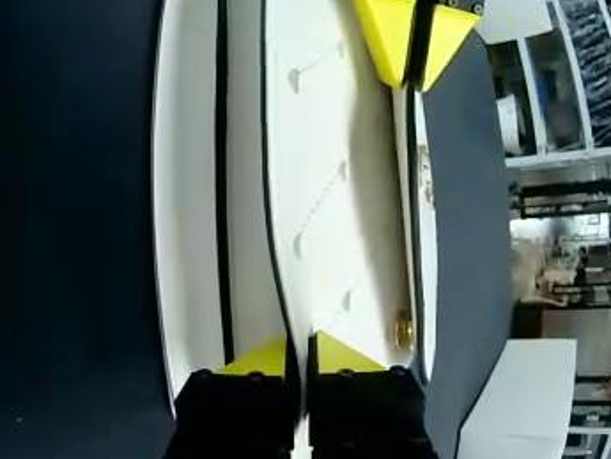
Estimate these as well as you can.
Operator: So how far away from us is point 206,257 in this picture?
Robot: 0.141 meters.
Operator: So how far away from us is point 519,342 in this picture?
Robot: 0.606 meters.
Operator: So how far away from us is point 394,381 in this picture?
Robot: 0.084 meters.
Operator: So how far away from us is point 59,108 in this picture?
Robot: 0.100 meters.
Operator: So how far away from us is point 562,295 in this picture?
Robot: 3.178 meters.
